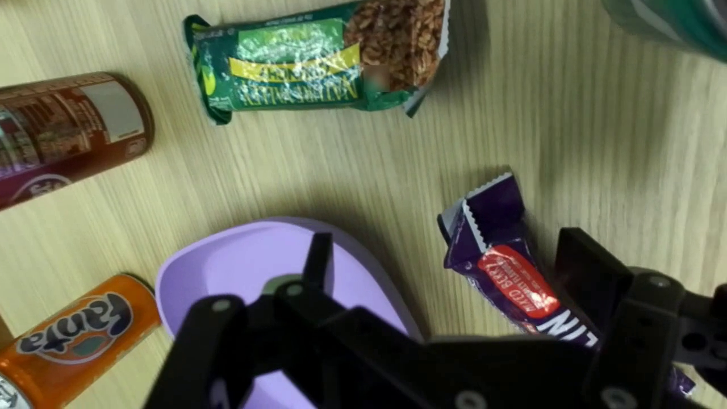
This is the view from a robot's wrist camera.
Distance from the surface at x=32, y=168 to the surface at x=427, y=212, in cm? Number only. 19.5
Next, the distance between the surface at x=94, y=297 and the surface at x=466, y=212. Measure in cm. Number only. 28.5
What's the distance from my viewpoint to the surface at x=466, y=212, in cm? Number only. 18.7
